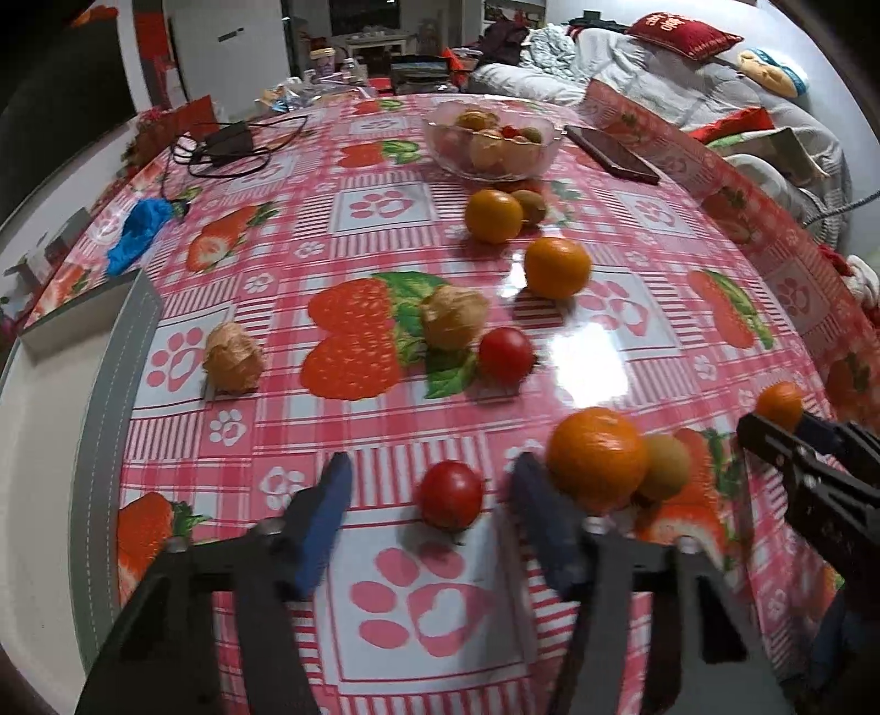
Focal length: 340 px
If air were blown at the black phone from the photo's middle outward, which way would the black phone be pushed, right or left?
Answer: right
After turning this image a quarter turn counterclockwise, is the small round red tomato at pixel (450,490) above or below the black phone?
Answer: below
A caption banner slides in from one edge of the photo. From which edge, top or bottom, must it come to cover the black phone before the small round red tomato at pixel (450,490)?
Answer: top
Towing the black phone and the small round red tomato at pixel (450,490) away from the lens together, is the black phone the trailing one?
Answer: no
